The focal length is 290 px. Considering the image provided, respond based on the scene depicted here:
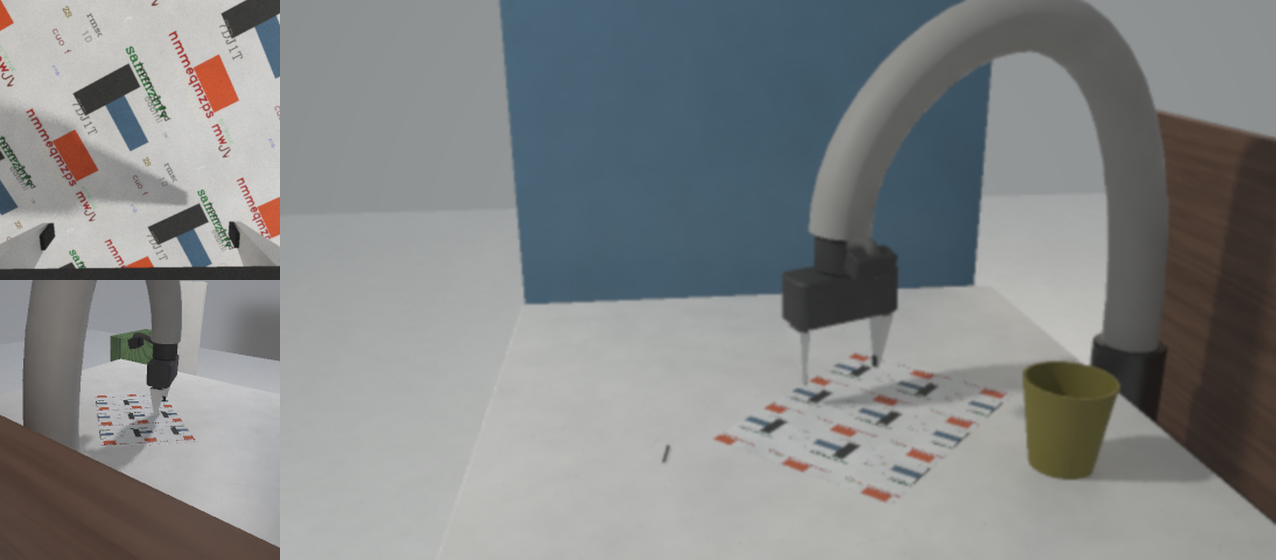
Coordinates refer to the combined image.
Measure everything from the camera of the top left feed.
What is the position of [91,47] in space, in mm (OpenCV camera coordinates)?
(-25, -49, 165)

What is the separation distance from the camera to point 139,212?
17.8cm

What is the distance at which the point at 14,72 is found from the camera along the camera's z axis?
0.171 m

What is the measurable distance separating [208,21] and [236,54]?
0.075ft

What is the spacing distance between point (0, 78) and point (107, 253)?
0.120 m

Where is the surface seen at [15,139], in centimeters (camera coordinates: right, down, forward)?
(-7.2, 0.0, 17.7)

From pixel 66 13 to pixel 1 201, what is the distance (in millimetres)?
115

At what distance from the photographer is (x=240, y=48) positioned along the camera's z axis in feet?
0.516

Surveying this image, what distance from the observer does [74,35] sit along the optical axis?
16.5cm

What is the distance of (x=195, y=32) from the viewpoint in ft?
0.520

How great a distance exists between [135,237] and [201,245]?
0.042m

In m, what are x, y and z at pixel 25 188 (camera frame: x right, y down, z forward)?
(-0.069, 0.030, 0.182)

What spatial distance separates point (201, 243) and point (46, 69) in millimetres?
136

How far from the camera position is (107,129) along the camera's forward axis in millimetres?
171

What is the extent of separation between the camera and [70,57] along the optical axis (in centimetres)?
16.7

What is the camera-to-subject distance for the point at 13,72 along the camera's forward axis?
0.171m

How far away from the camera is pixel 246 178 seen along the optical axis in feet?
0.551
